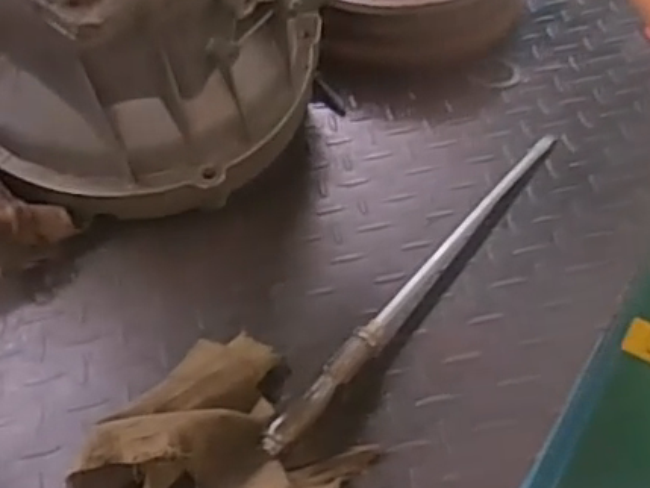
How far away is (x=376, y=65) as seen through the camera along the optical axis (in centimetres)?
79.4

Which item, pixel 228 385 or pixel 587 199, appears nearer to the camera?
pixel 228 385

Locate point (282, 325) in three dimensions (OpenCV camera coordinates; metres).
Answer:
(-0.030, 0.057, 0.602)

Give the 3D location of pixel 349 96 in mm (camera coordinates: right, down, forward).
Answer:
(22, -135, 777)

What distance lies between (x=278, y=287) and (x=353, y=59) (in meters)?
0.268

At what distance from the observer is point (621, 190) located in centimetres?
68.5

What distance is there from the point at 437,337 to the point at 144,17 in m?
0.284

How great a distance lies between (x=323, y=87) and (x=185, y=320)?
280mm

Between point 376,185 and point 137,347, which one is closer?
point 137,347

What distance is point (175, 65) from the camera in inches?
22.85

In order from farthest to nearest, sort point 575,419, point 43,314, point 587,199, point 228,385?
point 575,419, point 587,199, point 43,314, point 228,385

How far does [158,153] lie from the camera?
0.625 metres

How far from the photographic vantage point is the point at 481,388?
21.96 inches

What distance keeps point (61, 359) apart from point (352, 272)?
21.3 centimetres

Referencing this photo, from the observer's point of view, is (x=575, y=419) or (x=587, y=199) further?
(x=575, y=419)

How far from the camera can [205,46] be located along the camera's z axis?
597mm

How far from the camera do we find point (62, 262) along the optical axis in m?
0.638

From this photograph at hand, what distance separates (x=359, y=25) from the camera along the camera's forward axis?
79.4 centimetres

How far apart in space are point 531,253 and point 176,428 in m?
0.300

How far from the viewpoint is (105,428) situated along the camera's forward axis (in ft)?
1.568

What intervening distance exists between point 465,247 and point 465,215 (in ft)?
0.103

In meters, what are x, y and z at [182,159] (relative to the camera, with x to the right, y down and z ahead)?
(-0.105, -0.062, 0.635)

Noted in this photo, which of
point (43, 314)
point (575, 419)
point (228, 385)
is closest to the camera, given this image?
point (228, 385)
